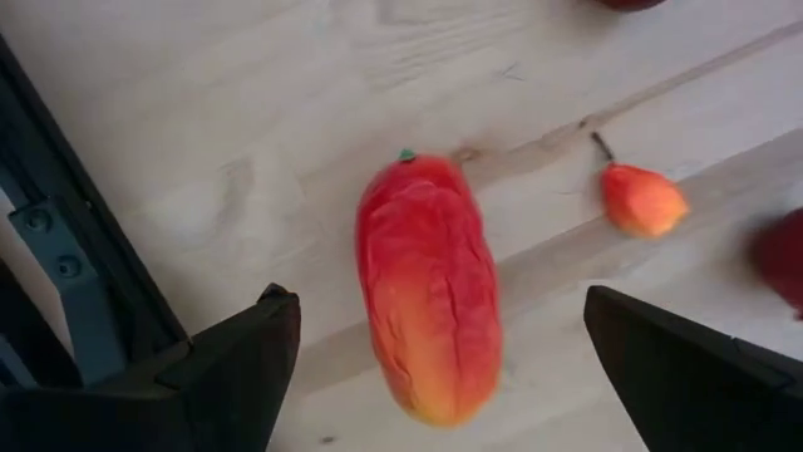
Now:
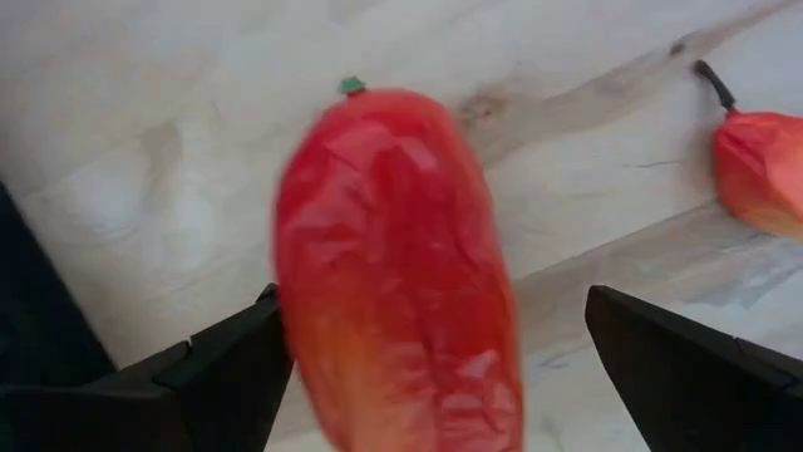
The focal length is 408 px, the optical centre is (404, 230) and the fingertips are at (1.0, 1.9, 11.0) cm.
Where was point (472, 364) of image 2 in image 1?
[476, 311]
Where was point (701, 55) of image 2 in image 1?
[597, 128]
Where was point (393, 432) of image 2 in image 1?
[432, 352]
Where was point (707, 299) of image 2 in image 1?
[602, 275]
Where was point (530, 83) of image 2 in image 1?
[497, 140]
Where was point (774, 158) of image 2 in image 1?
[632, 193]
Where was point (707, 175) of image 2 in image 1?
[599, 200]
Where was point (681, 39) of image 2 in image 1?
[585, 118]
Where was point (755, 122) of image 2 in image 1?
[624, 171]
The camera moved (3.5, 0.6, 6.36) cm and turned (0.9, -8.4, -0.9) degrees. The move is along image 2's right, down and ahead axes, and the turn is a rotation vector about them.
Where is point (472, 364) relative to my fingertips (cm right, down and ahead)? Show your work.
In image 1: (476, 311)
Lens distortion: small
Without the rotation = (476, 311) rotated by (-0.9, 8.4, 0.9) degrees = (539, 323)
Shift in x = 539 - 472 = 67 px
Pixels from centre = 539 - 404 = 135 px
Depth = (focal length × move right - pixels from centre × move ahead) / shift = (408 × 3.5 - 135 × 6.36) / 67 = (1428 - 858.6) / 67 = 569.4 / 67 = 8.5 cm
Right of the camera = (x - centre x) × depth / focal length = (472 - 404) × 8.5 / 408 = 1.4 cm
Down from the camera = (y - centre y) × depth / focal length = (364 - 230) × 8.5 / 408 = 2.8 cm
From the fingertips = (right, down, depth) - fingertips = (1.4, 2.8, 8.5) - (1.0, 1.9, 11.0) = (0.4, 0.9, -2.5) cm
If I closed now, would that point be between the fingertips? maybe
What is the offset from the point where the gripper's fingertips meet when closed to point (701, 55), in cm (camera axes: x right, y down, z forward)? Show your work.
In image 1: (597, 128)
Lens distortion: small
Without the rotation = (597, 128) rotated by (-0.9, 8.4, 0.9) degrees = (677, 130)
Shift in y = 130 - 55 = 75 px
Pixels from centre = 130 - 230 = -100 px
Depth = (focal length × move down - pixels from centre × move ahead) / shift = (408 × 0.6 - (-100) × 6.36) / 75 = (244.8 - (-636)) / 75 = 880.8 / 75 = 11.7 cm
Right of the camera ≈ 8.7 cm
Down from the camera ≈ -5.1 cm
From the fingertips = (right, down, depth) - fingertips = (8.7, -5.1, 11.7) - (1.0, 1.9, 11.0) = (7.7, -7.0, 0.7) cm
If I closed now, would that point be between the fingertips? no
